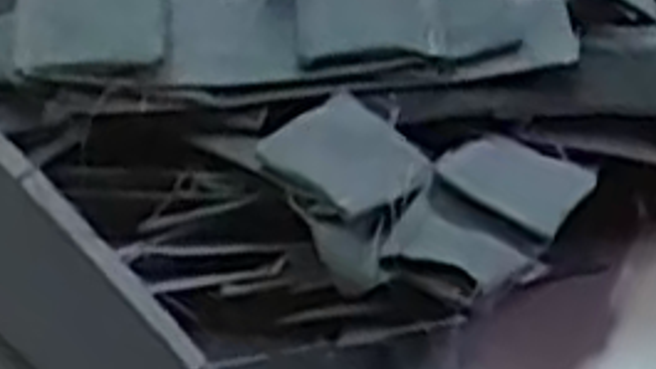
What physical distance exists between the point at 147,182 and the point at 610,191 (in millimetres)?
177

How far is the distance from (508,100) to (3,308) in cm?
19.1

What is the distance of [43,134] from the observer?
0.516 meters

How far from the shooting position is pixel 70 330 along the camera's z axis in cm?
42.8

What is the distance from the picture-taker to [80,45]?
49.3 cm

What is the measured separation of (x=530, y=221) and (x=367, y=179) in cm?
5.6

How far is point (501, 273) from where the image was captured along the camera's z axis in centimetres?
44.8

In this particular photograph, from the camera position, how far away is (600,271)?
515 millimetres

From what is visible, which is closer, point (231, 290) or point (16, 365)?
point (16, 365)

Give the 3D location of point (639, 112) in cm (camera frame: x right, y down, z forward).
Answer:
(11.6, -2.7, 51.3)

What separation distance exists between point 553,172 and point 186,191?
0.440 feet

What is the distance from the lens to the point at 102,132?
520mm

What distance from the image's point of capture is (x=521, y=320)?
1.683ft

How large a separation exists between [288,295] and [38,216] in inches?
4.12

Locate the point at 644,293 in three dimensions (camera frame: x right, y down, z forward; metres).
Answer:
(0.125, 0.043, 0.541)

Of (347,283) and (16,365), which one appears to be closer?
(16,365)

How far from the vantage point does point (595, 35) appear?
543 mm

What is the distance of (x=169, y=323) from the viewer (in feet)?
1.454

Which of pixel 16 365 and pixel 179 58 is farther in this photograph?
pixel 179 58

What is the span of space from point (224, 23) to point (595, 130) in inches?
5.52

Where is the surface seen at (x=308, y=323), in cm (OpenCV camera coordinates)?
(-0.7, 5.0, 50.5)
